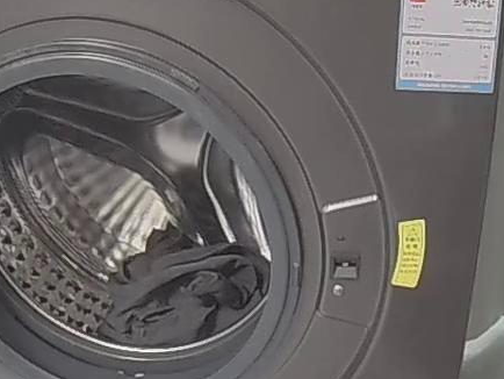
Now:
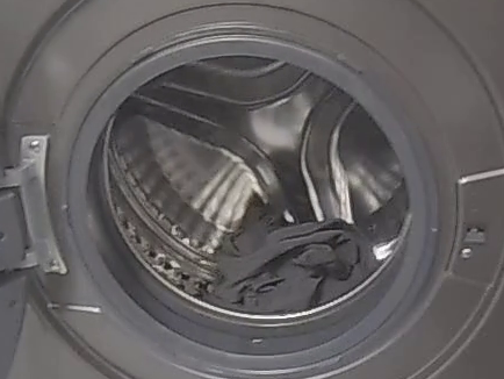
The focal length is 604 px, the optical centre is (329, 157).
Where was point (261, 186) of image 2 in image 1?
[166, 205]
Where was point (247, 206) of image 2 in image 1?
[151, 227]
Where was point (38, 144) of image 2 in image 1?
out of view
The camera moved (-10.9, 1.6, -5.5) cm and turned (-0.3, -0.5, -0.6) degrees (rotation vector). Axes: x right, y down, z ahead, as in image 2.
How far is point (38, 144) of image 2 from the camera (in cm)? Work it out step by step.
Same point in image 1: out of view, so can't triangulate
Depth ≈ 49.3 cm
